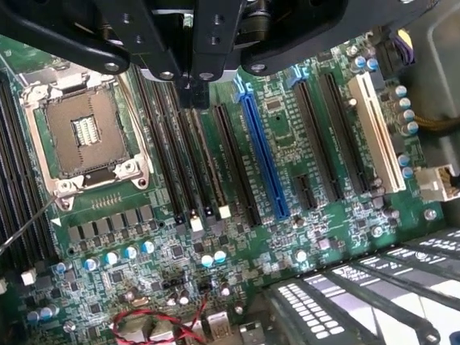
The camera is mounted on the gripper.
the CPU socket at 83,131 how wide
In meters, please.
0.078
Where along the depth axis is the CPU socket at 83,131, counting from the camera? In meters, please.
0.227
